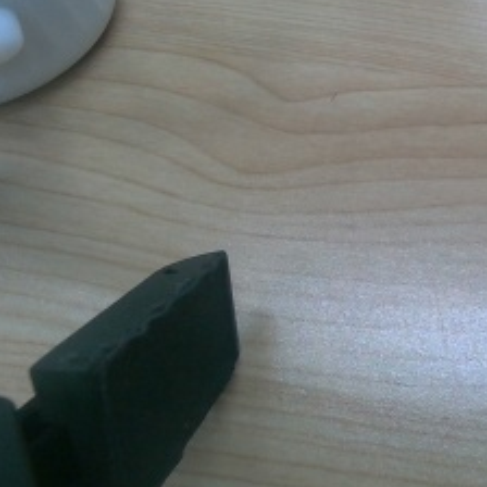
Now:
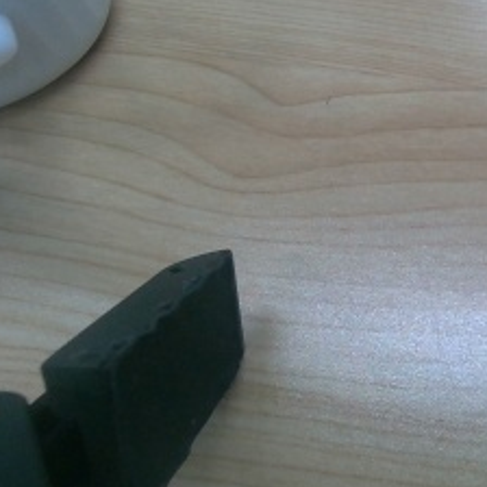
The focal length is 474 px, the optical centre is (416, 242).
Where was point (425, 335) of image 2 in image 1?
[430, 333]
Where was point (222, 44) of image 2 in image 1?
[228, 40]
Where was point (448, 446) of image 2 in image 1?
[454, 444]
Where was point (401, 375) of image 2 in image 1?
[406, 372]
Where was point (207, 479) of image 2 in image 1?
[212, 475]
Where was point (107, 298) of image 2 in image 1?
[112, 294]
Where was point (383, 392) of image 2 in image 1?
[388, 389]
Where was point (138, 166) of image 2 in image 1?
[143, 161]
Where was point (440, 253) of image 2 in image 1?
[445, 250]
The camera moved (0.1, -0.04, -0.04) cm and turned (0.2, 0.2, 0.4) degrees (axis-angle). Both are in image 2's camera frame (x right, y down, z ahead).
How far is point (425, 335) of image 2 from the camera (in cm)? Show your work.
Match in image 1: (430, 333)
Lens distortion: small
Corrected for the turn = (430, 333) rotated by (-0.2, -0.2, -0.4) degrees = (429, 335)
Parallax in x = 429 − 425 = 4 px, too small to triangulate
Depth by eye ≈ 10.4 cm
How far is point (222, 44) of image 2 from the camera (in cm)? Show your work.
Match in image 1: (228, 40)
Lens distortion: small
Corrected for the turn = (228, 40) rotated by (-0.2, -0.2, -0.4) degrees = (225, 43)
Parallax in x = 225 − 222 = 3 px, too small to triangulate
Depth by eye ≈ 14.2 cm
